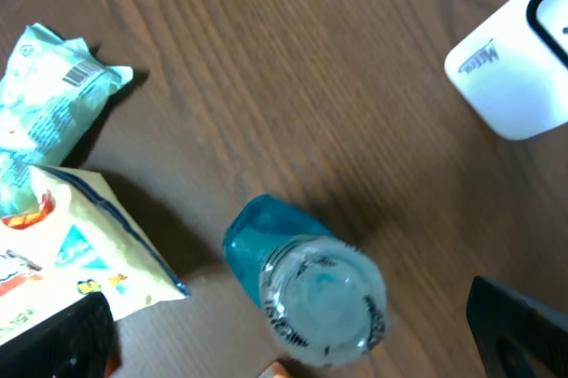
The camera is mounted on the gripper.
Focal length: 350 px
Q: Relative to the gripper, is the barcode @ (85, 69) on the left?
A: yes
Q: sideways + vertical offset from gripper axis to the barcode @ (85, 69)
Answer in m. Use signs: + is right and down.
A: (-0.138, -0.046)
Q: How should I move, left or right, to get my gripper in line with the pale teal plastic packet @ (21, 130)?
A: left
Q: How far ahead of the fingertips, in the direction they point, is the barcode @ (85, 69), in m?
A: 0.184
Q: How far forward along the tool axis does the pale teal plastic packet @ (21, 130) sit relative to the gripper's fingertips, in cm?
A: 14.6
